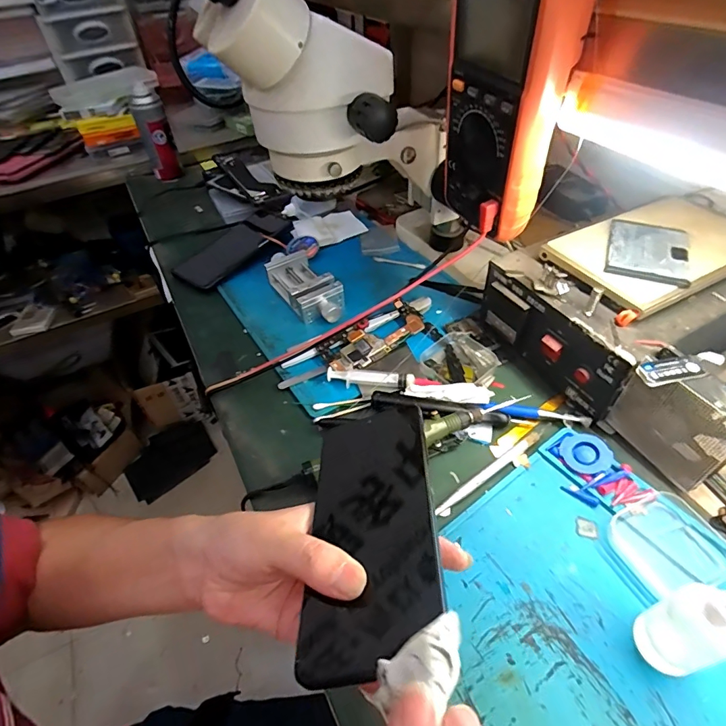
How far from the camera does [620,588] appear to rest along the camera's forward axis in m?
0.300

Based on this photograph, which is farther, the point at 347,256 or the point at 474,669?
the point at 347,256

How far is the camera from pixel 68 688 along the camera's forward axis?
87.2 cm

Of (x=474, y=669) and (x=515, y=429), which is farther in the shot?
(x=515, y=429)

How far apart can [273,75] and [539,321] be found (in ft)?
0.984

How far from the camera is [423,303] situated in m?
0.508

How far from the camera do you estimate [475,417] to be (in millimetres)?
382

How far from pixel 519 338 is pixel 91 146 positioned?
0.852 meters

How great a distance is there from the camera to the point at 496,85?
0.949 ft

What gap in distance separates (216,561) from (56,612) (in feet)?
0.616

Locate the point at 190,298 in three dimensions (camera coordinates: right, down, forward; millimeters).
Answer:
(-222, -84, 567)

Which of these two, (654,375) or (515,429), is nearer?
(654,375)

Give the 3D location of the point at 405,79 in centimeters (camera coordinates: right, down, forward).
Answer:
(8.8, -58.7, 90.4)

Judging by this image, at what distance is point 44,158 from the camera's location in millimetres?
785

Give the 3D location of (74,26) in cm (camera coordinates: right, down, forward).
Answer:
(-58.1, -67.9, 88.0)

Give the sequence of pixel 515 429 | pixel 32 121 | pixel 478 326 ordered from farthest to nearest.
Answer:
pixel 32 121
pixel 478 326
pixel 515 429

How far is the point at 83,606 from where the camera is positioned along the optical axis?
0.324 metres

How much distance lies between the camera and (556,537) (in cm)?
32.7

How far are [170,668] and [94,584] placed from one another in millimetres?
805

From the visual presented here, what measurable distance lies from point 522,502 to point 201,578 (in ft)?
0.784

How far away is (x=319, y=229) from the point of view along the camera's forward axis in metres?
0.641

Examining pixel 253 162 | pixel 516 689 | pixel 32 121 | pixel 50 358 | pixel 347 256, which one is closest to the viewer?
pixel 516 689

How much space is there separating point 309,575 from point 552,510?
21.2cm
